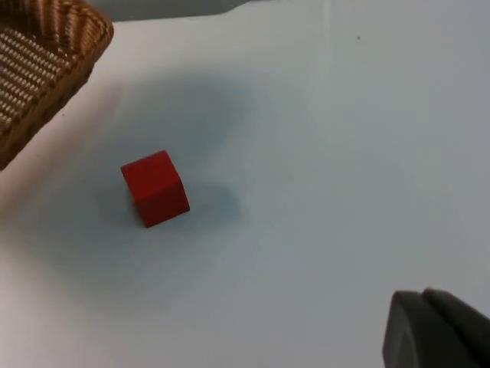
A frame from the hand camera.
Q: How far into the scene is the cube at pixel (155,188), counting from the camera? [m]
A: 0.450 meters
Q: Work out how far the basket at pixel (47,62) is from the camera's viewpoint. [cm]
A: 51.6 centimeters
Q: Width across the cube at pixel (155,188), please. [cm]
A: 4.8 centimeters
